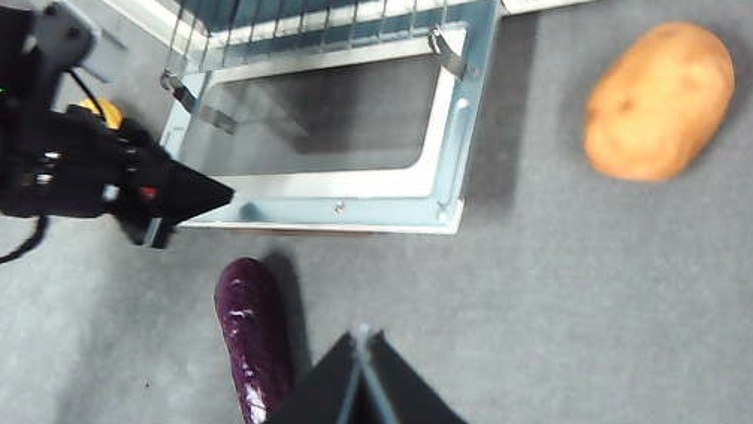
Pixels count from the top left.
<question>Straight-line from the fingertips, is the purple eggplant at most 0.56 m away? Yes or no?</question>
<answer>yes</answer>
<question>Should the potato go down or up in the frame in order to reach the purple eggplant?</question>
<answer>down</answer>
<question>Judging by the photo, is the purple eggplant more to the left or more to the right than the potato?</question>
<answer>left</answer>
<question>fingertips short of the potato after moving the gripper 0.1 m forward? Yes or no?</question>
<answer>yes</answer>
